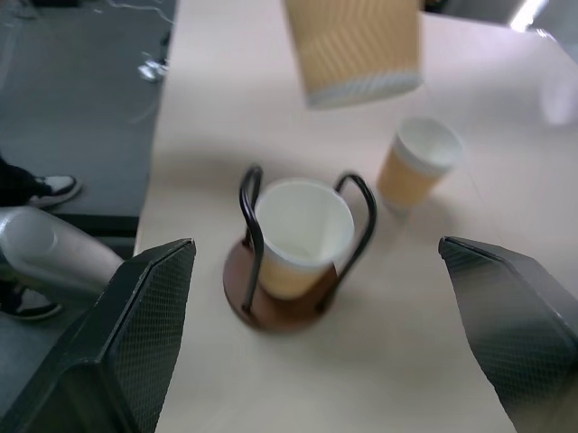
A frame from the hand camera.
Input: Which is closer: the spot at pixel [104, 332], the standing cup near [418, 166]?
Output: the spot at pixel [104, 332]
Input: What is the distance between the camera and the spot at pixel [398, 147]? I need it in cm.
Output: 35.1 centimeters
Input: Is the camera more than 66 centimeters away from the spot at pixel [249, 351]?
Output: no
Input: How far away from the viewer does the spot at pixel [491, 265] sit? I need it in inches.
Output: 3.1 inches
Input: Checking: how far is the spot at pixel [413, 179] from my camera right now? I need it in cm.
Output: 36.2 centimeters
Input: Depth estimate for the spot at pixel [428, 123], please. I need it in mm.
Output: 368 millimeters
